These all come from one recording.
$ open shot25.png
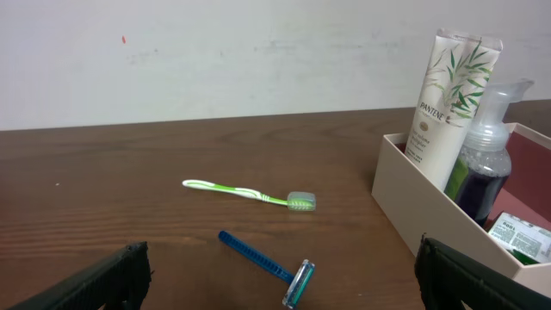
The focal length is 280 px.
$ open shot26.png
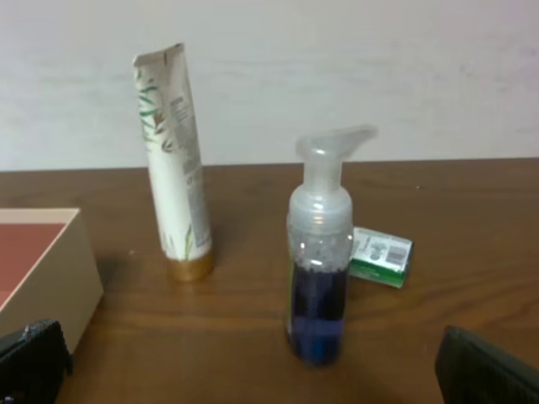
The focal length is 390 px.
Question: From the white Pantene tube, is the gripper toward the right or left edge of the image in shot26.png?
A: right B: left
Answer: A

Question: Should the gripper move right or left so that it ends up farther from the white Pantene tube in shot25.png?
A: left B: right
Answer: A

